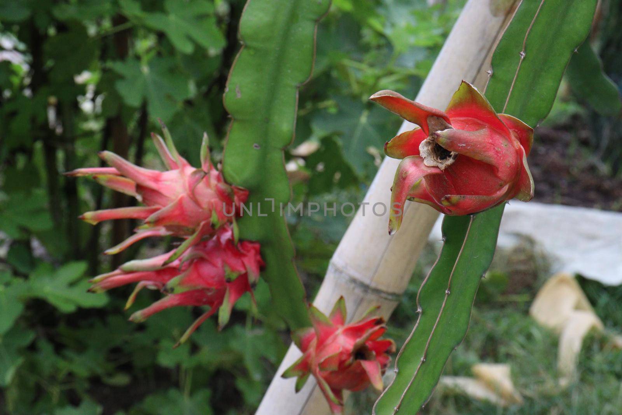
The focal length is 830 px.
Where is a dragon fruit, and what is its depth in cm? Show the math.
Position in the image: (167, 196)
Endpoints: (65, 174), (243, 202)
Apparent size = √((243 − 65)² + (202 − 174)²) = 180 px
Physical size ≈ 14.0 cm
Depth = focal length × physical size ÷ apparent size = 830 × 14.0 ÷ 180 = 64.6 cm
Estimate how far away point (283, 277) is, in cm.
67.4
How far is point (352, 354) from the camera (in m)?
0.65
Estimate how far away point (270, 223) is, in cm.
65.6
